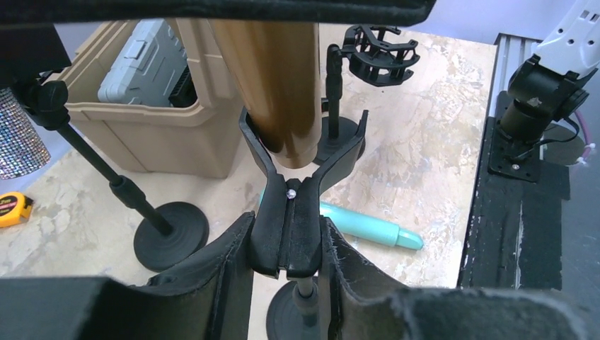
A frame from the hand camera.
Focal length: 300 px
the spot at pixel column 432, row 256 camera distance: 0.416 meters
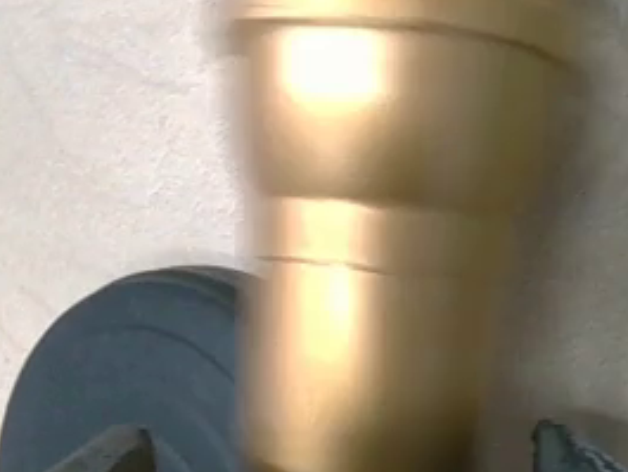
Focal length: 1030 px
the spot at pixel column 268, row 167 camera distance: 0.143 meters
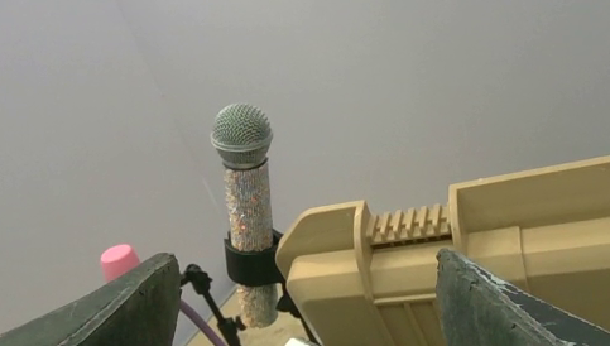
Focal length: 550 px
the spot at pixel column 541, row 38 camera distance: 0.610 meters
